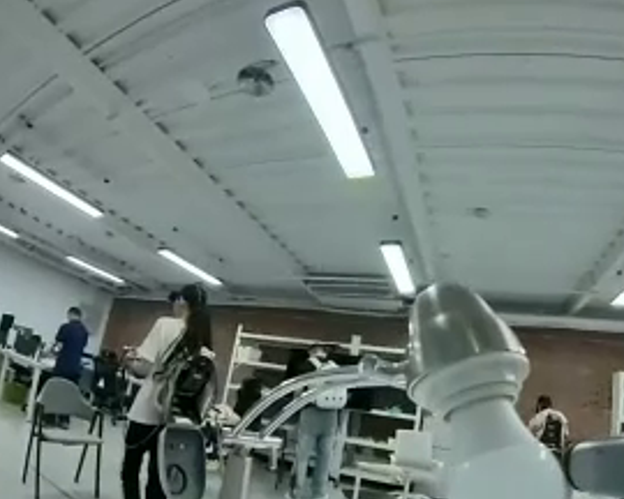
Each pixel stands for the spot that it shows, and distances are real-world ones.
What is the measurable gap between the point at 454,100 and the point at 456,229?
161.6 centimetres

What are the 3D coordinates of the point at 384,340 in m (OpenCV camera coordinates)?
(1.002, 1.249, 4.617)

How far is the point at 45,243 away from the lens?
474.2 cm

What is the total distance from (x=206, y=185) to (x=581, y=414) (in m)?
5.26

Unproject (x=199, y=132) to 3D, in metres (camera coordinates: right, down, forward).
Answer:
(-0.912, -0.966, 2.852)

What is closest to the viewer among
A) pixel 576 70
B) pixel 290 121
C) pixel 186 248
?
pixel 576 70

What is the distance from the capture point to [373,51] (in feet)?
5.67

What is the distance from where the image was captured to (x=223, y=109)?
8.428 feet

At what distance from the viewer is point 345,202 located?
338.7 cm

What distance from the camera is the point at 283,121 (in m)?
2.58

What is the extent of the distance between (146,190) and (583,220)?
4.42m

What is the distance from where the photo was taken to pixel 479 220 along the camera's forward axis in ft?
10.19

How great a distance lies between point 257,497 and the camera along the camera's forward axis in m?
2.67

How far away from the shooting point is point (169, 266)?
544.6 centimetres

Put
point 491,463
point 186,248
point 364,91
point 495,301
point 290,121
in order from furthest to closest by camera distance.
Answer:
point 186,248
point 495,301
point 290,121
point 364,91
point 491,463

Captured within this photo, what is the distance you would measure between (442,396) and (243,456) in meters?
0.19

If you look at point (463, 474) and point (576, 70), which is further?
point (576, 70)

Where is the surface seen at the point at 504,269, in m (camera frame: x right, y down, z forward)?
(2.301, 0.166, 3.816)

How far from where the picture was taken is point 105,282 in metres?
5.42

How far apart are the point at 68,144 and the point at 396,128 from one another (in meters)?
3.10

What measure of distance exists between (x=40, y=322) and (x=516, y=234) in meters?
6.27

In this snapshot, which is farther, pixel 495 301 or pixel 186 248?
pixel 186 248

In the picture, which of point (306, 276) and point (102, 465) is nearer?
point (102, 465)
